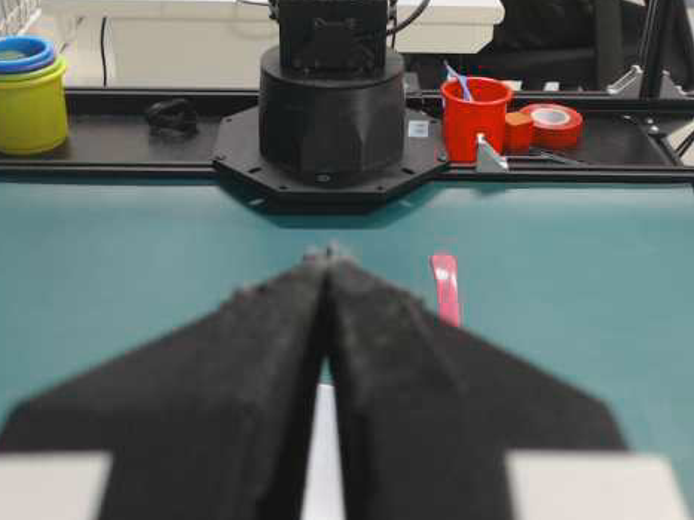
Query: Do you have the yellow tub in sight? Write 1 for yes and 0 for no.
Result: 1
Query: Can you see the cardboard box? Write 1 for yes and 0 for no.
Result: 0
